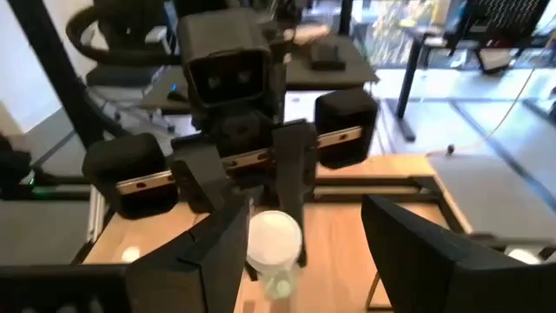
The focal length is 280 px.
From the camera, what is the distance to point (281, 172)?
170 mm

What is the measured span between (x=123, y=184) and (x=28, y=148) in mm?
2930

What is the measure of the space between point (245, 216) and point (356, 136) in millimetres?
132

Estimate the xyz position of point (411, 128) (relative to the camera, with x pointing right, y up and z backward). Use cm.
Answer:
(113.5, 25.2, -248.4)

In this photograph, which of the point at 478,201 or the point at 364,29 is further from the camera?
the point at 364,29

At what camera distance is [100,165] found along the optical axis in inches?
6.36

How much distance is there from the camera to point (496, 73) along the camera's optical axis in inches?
133.51

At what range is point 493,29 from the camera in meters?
1.78

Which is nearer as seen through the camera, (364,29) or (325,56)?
(325,56)

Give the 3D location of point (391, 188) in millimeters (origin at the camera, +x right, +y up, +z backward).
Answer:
(256, -75, -665)

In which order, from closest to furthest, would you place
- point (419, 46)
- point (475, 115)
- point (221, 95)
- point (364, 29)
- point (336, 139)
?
1. point (221, 95)
2. point (336, 139)
3. point (419, 46)
4. point (475, 115)
5. point (364, 29)

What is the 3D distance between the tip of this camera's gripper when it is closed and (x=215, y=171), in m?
0.08

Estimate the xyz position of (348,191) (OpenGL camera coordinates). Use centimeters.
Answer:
(15.2, -8.1, -65.3)

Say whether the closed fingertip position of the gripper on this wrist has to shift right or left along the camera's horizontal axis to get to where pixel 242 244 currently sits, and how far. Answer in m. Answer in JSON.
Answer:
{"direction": "left", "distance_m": 0.024}

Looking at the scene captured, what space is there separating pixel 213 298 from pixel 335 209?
0.58 metres

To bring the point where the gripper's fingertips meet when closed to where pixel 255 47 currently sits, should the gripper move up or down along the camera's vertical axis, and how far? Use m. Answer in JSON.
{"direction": "up", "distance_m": 0.078}

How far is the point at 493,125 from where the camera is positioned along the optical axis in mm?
2495

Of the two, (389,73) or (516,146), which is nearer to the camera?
(516,146)

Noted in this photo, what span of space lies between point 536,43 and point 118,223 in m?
2.51

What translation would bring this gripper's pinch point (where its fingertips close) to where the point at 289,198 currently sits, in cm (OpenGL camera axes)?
(-0.7, -0.6, -5.7)

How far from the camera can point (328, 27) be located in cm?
117.9

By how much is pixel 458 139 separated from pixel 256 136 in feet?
8.58

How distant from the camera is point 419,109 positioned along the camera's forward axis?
9.057 feet

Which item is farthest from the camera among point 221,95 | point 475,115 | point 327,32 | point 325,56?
point 475,115

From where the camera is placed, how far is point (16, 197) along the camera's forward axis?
64.7cm

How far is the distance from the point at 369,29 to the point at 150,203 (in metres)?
3.69

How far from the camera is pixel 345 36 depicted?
4.097ft
